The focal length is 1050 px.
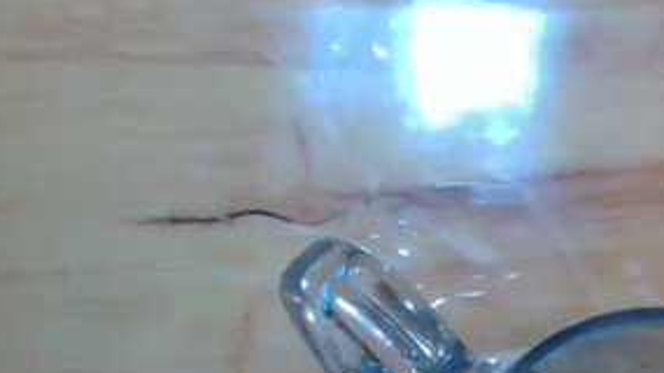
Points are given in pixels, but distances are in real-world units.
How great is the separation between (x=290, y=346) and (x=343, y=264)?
0.037 m

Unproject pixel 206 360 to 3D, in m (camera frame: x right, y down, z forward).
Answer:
(-0.046, 0.064, 0.384)

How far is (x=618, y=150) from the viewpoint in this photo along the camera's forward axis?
37.1 centimetres

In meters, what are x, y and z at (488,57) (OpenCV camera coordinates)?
(0.054, -0.045, 0.378)

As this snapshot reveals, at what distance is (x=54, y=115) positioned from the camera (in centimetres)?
39.5

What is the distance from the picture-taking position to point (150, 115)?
0.391 meters

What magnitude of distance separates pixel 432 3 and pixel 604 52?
0.061m

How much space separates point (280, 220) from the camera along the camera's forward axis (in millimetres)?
383

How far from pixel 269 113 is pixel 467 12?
78mm

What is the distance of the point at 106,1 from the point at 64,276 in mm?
104

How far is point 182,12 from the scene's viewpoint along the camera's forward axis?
0.391 m

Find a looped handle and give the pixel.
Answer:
(364, 327)

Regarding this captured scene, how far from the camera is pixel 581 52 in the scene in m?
0.374

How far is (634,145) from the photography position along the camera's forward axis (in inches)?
14.59

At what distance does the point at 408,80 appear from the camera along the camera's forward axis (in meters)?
0.380
